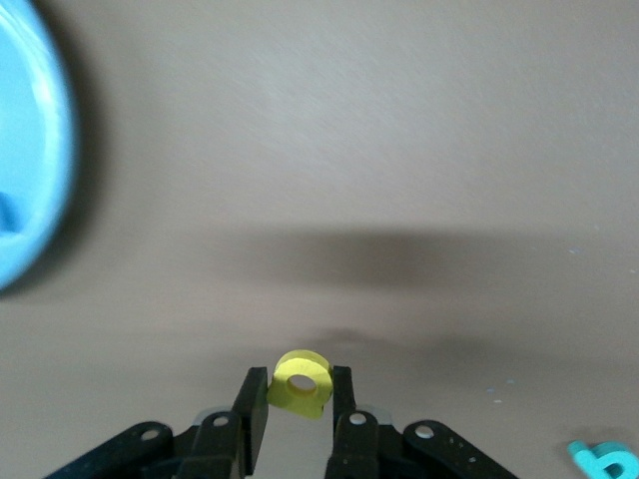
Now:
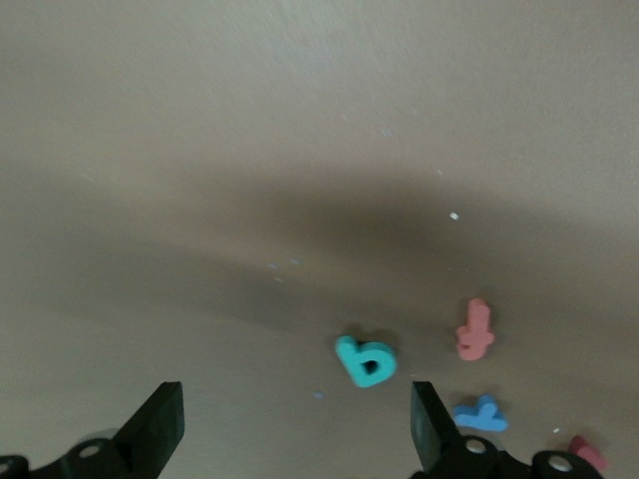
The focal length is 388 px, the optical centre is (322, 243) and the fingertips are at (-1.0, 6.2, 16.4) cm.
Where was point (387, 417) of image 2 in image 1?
out of view
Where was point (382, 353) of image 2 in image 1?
[622, 454]
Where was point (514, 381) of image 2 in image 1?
out of view
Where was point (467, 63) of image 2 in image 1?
out of view
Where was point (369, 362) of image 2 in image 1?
[611, 465]
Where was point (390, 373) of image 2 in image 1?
[636, 473]
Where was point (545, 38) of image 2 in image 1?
out of view
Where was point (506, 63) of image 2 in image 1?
out of view
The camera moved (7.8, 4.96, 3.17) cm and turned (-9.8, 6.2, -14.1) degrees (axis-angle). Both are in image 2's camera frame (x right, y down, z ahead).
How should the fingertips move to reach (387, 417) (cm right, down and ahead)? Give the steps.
In image 1: out of view, so can't triangulate
Estimated depth: about 23.3 cm
Right of the camera = (x - centre x) * depth / focal length = (387 - 322) * 23.3 / 388 = 3.9 cm
Down from the camera = (y - centre y) * depth / focal length = (417 - 243) * 23.3 / 388 = 10.4 cm
Offset = (right, down, depth) - fingertips = (3.9, 10.4, 23.3) - (-1.0, 6.2, 16.4) = (4.9, 4.2, 6.9) cm
Would the fingertips close on that exact spot? no
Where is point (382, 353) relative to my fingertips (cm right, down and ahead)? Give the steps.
In image 1: (622, 454)
Lens distortion: small
Without the rotation = (622, 454) rotated by (9.8, -6.2, 14.1) degrees = (497, 416)
Disparity in x = 497 - 382 = 115 px
Pixels from centre = 497 - 322 = 175 px
Depth = (focal length * move right - pixels from centre * move ahead) / disparity = (388 * 7.8 - 175 * 3.17) / 115 = (3026.4 - 554.75) / 115 = 2471.65 / 115 = 21.5 cm
Right of the camera = (x - centre x) * depth / focal length = (382 - 322) * 21.5 / 388 = 3.3 cm
Down from the camera = (y - centre y) * depth / focal length = (353 - 243) * 21.5 / 388 = 6.1 cm
Offset = (right, down, depth) - fingertips = (3.3, 6.1, 21.5) - (-1.0, 6.2, 16.4) = (4.3, -0.1, 5.1) cm
Would the fingertips close on that exact spot? no
